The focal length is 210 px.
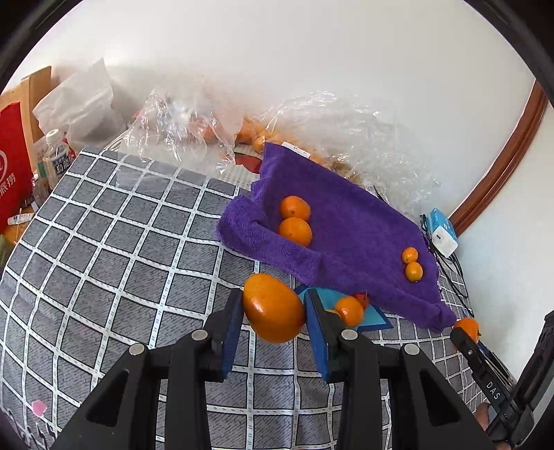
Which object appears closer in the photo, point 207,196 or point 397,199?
point 207,196

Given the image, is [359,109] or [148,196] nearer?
[148,196]

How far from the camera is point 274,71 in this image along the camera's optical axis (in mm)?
336

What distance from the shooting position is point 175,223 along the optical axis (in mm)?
216

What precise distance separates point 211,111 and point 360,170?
1.002 ft

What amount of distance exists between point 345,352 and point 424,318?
282 mm

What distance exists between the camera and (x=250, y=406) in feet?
0.44

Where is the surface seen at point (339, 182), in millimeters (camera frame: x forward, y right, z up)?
(360, 117, 103)

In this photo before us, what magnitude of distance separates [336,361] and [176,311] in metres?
0.14

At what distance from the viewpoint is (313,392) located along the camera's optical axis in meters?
0.16

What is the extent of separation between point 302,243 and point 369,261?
0.13 metres

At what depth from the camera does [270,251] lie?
219 mm

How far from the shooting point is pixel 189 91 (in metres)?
0.27

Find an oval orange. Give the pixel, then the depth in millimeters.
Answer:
(273,307), 101 millimeters

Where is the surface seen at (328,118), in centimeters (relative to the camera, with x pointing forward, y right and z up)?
(36.9, 11.1, 24.6)

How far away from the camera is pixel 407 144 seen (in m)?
0.42

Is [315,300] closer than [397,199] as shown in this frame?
Yes

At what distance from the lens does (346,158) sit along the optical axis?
409 mm
